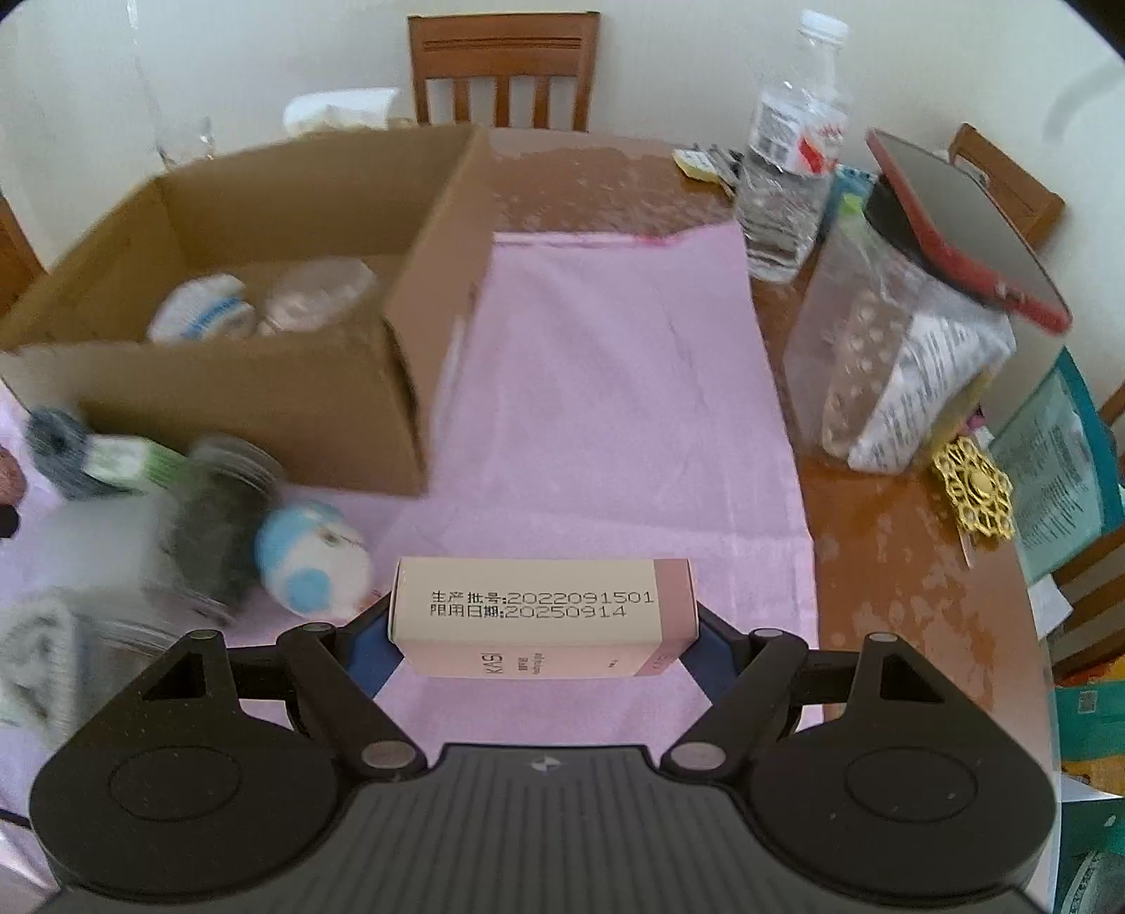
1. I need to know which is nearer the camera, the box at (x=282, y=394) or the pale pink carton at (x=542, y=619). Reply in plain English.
When the box at (x=282, y=394) and the pale pink carton at (x=542, y=619) are compared by distance to the camera, the closer is the pale pink carton.
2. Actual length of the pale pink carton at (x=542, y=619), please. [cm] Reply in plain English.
The estimated length of the pale pink carton at (x=542, y=619) is 7.2 cm.
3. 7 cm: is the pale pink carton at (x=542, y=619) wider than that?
No
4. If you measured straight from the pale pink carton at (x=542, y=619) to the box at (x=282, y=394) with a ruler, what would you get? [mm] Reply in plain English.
From the pale pink carton at (x=542, y=619) to the box at (x=282, y=394) it is 136 mm.
